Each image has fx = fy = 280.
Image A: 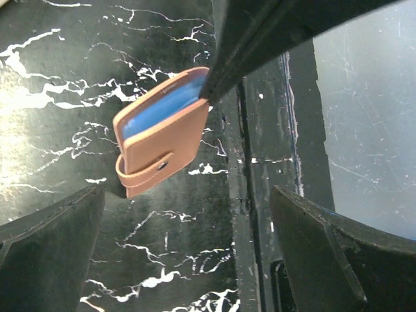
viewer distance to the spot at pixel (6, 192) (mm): 201
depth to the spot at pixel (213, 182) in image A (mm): 288
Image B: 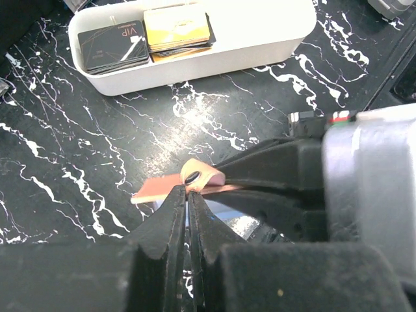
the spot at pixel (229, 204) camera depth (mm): 183
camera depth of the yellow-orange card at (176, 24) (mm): 398
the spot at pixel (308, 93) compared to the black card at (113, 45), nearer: black card at (113, 45)
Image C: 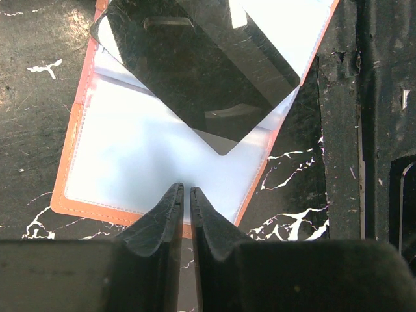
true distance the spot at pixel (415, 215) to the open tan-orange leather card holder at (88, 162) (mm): 216
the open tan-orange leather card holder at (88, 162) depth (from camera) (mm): 142
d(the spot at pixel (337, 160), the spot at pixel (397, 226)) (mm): 75
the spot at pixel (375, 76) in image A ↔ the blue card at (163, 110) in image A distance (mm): 405
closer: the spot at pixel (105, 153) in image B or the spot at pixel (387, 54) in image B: spot at pixel (105, 153) in image B
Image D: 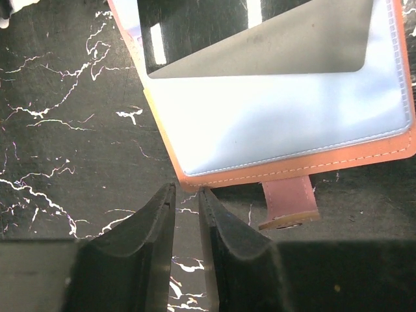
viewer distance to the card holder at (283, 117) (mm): 115
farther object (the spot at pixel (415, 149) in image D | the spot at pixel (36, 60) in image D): spot at pixel (36, 60) in image D
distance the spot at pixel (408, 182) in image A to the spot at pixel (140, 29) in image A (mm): 450
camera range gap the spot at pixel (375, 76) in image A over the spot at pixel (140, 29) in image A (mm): 174
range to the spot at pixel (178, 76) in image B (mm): 426
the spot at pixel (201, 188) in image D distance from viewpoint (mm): 140
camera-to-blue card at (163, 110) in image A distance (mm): 170
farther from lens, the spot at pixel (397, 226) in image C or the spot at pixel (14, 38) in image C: spot at pixel (397, 226) in image C
